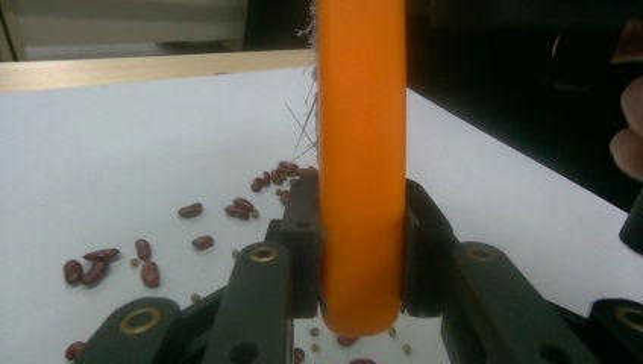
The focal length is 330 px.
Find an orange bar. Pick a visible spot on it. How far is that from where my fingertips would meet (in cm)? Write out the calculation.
Where the fingertips would meet: at (349, 203), depth ≈ 11.4 cm
Orange bar: at (361, 175), depth ≈ 8.1 cm
Forward = object depth - fingertip depth = 8.1 - 11.4 = -3.3 cm
Right of the fingertips ≈ 0.0 cm
Down from the fingertips ≈ -0.9 cm
Straight-line distance = sqrt(forward^2 + right^2 + down^2) = sqrt((-3.3)^2 + 0.0^2 + (-0.9)^2) = 3.4 cm
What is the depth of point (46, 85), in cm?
31.6
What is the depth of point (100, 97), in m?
0.29
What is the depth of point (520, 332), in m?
0.05
